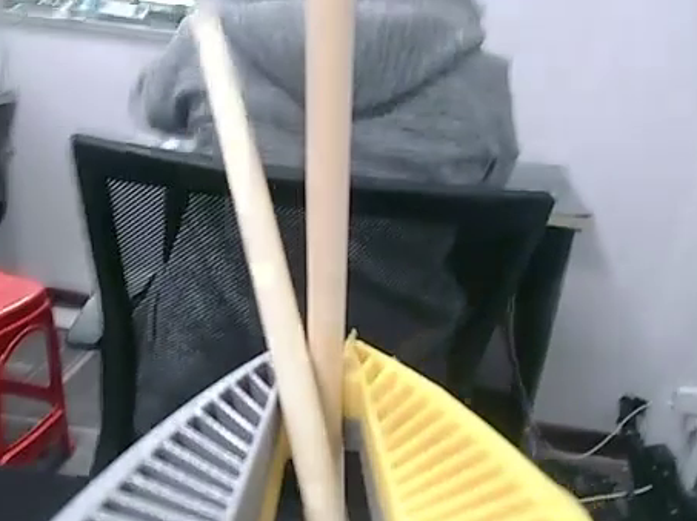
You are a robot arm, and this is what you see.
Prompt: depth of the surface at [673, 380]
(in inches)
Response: about 68.4in

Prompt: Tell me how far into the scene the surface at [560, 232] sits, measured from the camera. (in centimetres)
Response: about 164.1cm

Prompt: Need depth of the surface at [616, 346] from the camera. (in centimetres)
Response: about 181.6cm

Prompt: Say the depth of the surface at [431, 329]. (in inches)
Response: about 29.8in

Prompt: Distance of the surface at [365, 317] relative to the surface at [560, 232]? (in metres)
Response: about 1.029m

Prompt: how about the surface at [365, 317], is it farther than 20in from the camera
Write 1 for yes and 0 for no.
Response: 1

